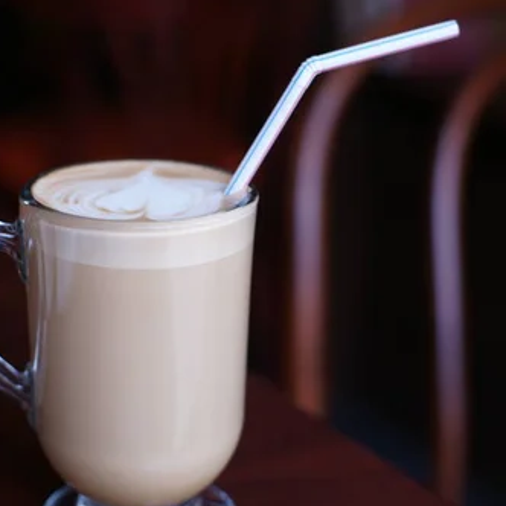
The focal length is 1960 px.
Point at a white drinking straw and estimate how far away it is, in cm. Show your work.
Location: (319, 69)
Edge pixels: (224, 191), (453, 20)
Span in the image = sqrt((453 - 224)^2 + (191 - 20)^2) = 286 px
Real span: about 10.0 cm
Distance from the camera = focal length * real span / span in the image = 1960 * 10.0 / 286 = 68.5 cm
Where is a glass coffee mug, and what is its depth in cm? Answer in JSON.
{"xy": [122, 366], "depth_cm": 67.5}
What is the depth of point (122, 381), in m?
0.676
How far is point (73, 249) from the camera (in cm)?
67.0
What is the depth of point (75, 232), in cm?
66.7
